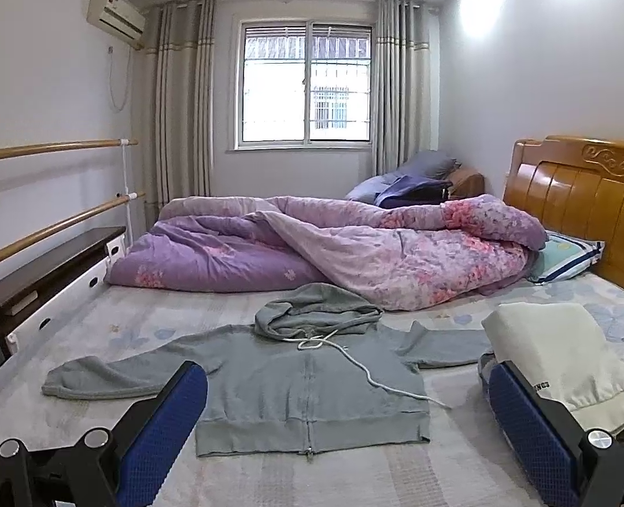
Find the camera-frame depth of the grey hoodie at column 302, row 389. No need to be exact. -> about 0.62 m
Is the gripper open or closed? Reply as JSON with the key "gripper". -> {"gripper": "open"}
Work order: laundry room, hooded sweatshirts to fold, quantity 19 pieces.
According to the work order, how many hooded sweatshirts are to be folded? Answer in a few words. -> 19 pieces
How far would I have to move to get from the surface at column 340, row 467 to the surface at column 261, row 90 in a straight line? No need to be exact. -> about 3.39 m
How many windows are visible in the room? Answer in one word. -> One
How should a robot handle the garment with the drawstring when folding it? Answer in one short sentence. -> Fold the sleeves inward first, keeping the drawstring from snagging.
